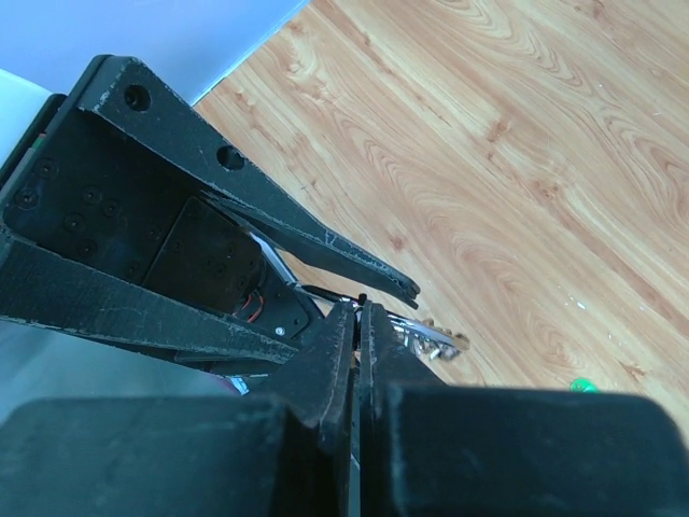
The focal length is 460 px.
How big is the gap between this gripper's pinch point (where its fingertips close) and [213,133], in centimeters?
7.0

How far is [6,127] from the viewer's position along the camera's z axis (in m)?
0.136

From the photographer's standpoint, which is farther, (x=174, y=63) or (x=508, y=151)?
(x=174, y=63)

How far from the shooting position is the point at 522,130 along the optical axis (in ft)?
1.663

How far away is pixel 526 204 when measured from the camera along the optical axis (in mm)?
489

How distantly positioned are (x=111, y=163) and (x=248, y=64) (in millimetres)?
547

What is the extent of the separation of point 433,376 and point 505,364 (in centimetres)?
41.4

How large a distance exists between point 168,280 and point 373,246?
370 mm

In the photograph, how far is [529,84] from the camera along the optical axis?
0.516 m

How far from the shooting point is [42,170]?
131mm

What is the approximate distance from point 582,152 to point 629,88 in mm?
86

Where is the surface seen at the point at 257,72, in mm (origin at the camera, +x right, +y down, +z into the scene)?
(-117, -252, 627)

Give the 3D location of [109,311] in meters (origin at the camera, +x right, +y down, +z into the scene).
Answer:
(-0.068, 0.016, 0.136)

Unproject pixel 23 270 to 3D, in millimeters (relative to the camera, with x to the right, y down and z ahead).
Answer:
(-84, 3, 122)

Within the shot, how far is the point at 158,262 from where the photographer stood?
0.165 meters

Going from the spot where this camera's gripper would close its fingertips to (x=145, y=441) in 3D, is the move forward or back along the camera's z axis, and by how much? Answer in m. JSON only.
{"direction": "back", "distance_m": 0.117}

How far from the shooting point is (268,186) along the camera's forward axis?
0.157m

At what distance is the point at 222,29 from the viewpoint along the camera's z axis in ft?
2.124

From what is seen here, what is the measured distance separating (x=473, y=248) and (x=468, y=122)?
0.490 ft

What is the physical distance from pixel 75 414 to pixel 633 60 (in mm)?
608

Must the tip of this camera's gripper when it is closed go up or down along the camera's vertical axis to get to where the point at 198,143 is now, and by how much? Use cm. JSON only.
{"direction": "up", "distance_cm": 5.4}

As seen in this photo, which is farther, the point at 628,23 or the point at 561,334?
the point at 628,23

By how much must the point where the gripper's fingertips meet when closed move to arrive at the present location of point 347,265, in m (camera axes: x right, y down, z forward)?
(0.003, -0.015, 0.015)

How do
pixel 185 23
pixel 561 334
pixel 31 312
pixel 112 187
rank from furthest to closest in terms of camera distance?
pixel 185 23, pixel 561 334, pixel 112 187, pixel 31 312

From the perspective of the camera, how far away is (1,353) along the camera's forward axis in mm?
640

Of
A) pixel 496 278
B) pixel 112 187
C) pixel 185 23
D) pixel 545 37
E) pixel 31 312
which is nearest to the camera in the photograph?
pixel 31 312

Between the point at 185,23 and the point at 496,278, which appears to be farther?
the point at 185,23
